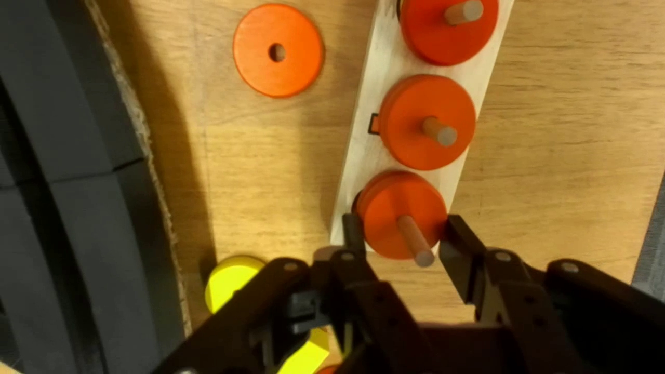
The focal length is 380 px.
Say which is nearer to the lens: pixel <11, 209> or pixel <636, 215>.
pixel <11, 209>

Would pixel <435, 75> be more than 87 mm from the camera in this shot? Write 1 for yes and 0 for no.
1

Pixel <116, 87> closer than 90 mm to the lens? Write 1 for yes and 0 for no.
0

How far does the camera sit from pixel <244, 128> in millimeters? Leave out the unit.
178

